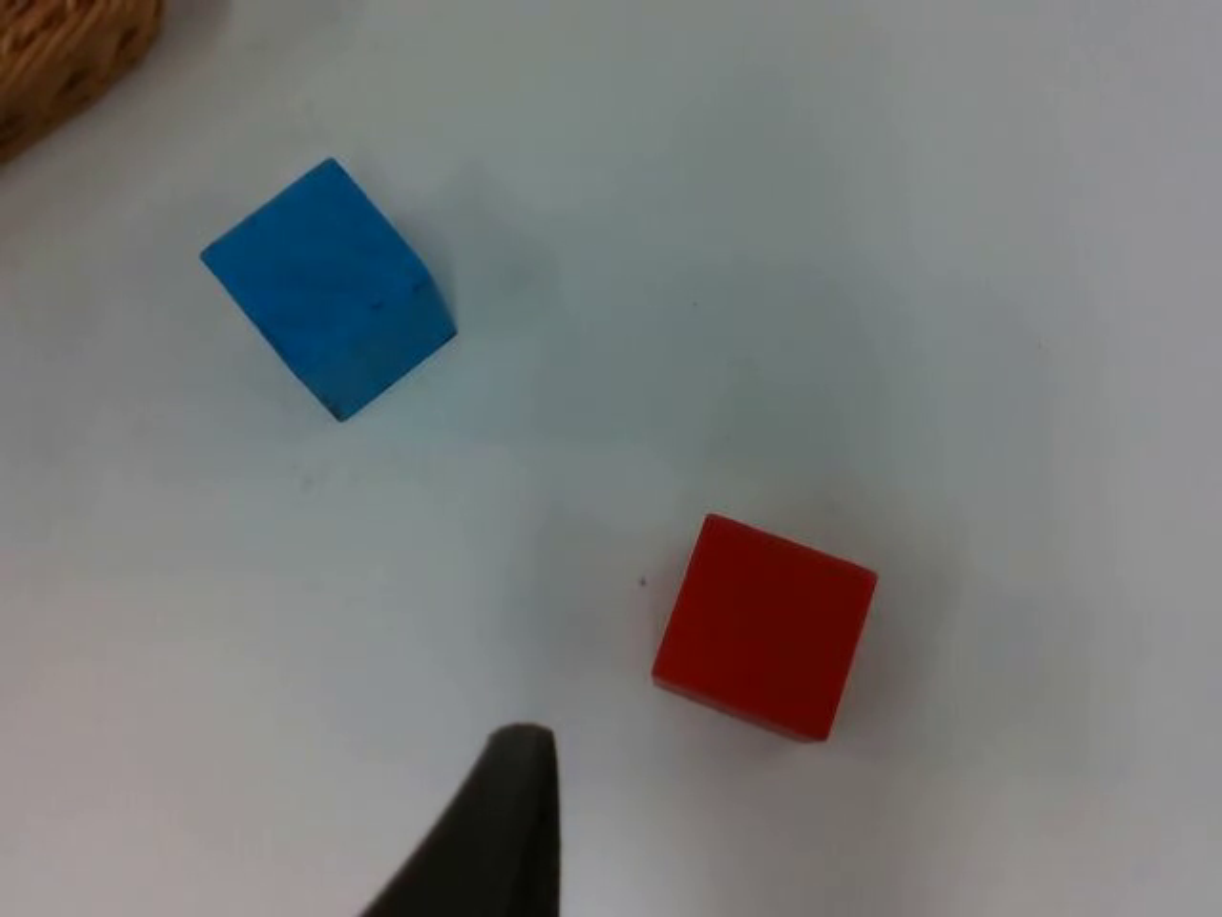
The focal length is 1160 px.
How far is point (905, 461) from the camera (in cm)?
36.8
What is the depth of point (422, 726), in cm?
35.5
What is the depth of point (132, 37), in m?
0.39
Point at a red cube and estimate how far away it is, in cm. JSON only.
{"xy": [764, 623], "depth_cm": 30.9}
